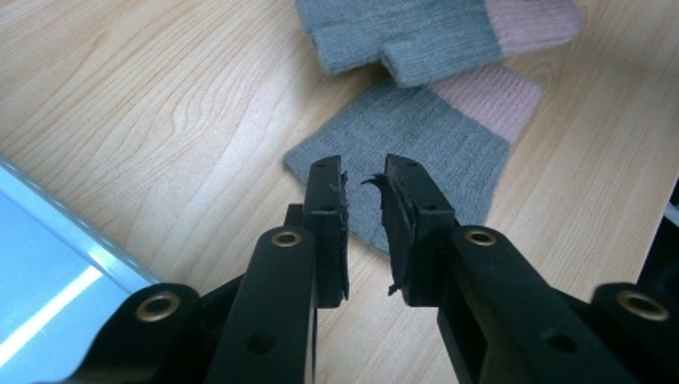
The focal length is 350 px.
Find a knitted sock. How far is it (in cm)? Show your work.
Pixel: (449, 124)
Edge pixels: (380, 84), (485, 217)
Apparent size = √((485 − 380)² + (217 − 84)²) = 169 px
Physical size ≈ 10.6 cm
Distance = focal length × physical size / apparent size = 350 × 10.6 / 169 = 22.0 cm
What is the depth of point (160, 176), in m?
0.191
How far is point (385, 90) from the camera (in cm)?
22.5
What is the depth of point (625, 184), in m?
0.232
